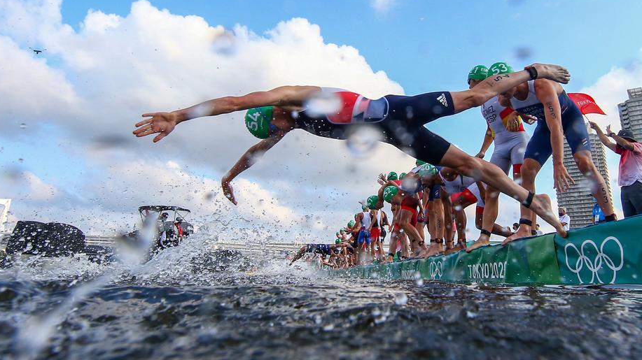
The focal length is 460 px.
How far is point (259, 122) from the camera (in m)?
2.43
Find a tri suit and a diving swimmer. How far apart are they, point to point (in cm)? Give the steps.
Tri suit: at (384, 119), depth: about 230.8 cm
Diving swimmer: at (359, 114), depth: about 229.9 cm
Gap across the image: about 13.4 cm
Depth gap = 230.8 - 229.9 = 0.9 cm
Distance = sqrt(gap across the image^2 + depth gap^2) = sqrt(13.4^2 + 0.9^2) = 13.4 cm
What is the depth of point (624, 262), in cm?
186.9
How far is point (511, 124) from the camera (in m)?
2.93
